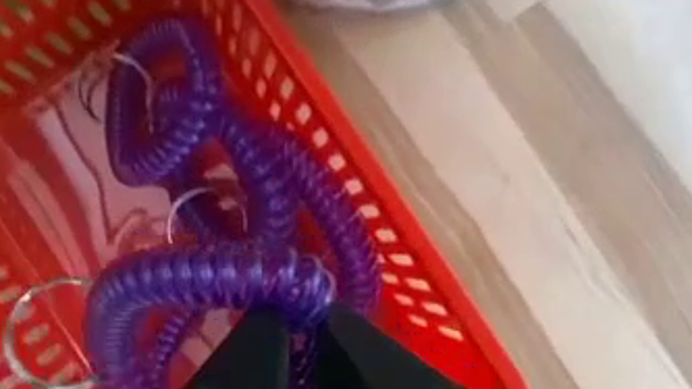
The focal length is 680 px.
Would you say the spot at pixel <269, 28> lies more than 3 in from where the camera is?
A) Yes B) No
A

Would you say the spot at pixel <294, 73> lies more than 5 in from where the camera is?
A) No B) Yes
B

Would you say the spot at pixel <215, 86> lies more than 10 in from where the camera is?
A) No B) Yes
A

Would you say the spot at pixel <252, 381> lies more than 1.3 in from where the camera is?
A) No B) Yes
B

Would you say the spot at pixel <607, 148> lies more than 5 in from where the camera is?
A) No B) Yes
B

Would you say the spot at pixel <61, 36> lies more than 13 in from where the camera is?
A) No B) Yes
A

